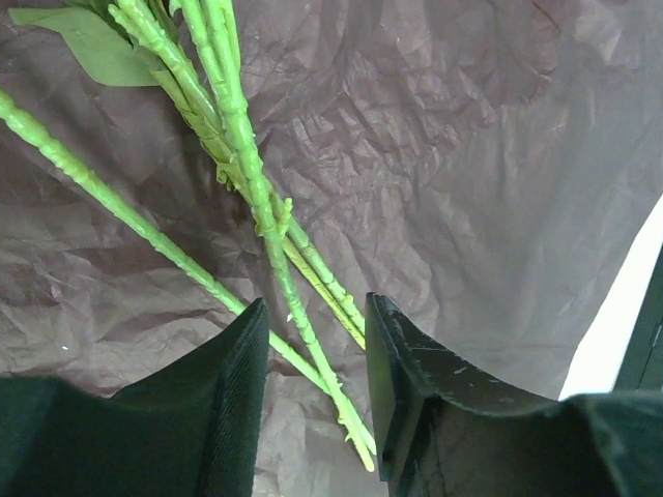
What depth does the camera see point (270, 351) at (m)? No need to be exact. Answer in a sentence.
The distance between the lens and point (270, 351) is 0.19 m.
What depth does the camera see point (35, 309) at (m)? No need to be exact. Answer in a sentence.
The distance between the lens and point (35, 309) is 0.13 m.
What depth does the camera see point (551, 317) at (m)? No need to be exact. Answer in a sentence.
The distance between the lens and point (551, 317) is 0.32 m.
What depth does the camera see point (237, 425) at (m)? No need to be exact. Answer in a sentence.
The distance between the lens and point (237, 425) is 0.09 m.
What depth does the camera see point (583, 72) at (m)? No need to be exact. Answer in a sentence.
The distance between the lens and point (583, 72) is 0.24 m.
